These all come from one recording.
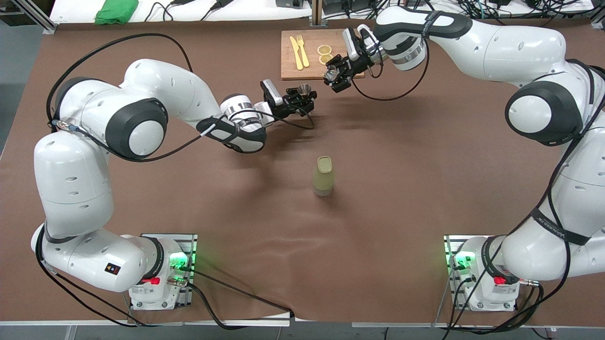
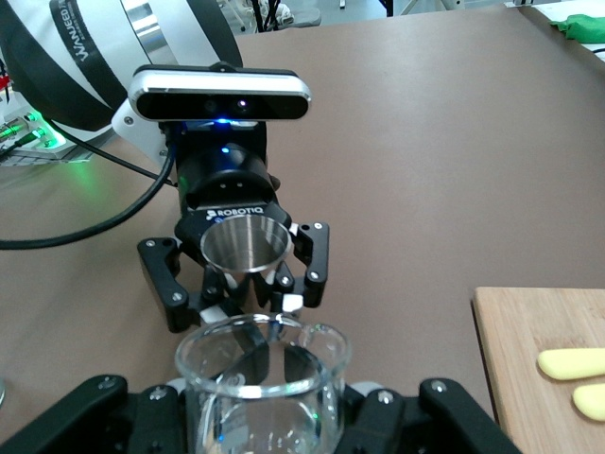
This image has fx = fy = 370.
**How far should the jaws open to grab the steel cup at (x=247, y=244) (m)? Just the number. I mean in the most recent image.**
0.045

